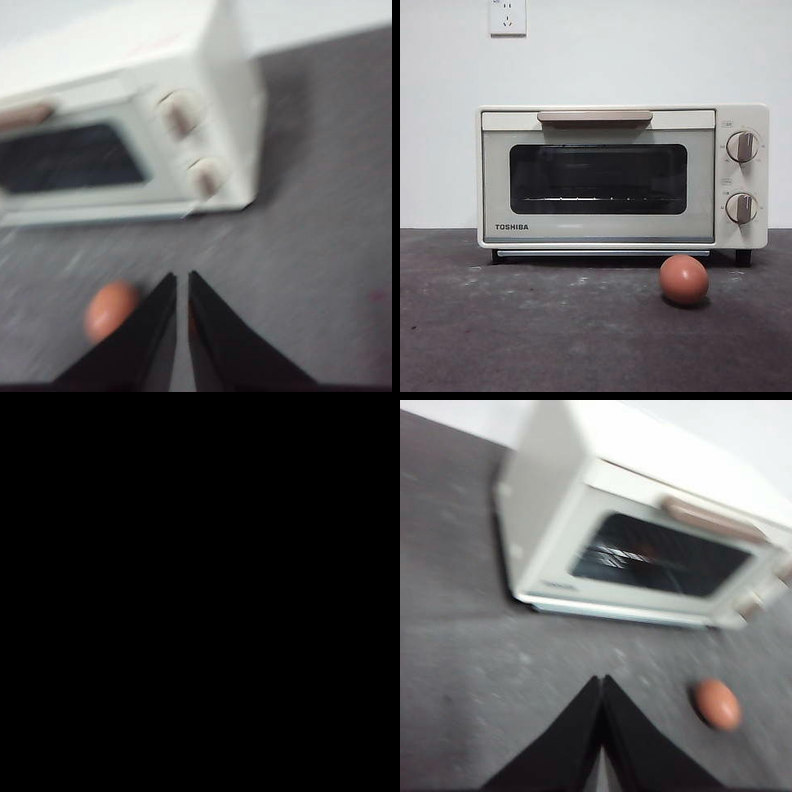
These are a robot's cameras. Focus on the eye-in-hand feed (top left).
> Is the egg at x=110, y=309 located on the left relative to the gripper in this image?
yes
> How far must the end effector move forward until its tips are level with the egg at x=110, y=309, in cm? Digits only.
17.7
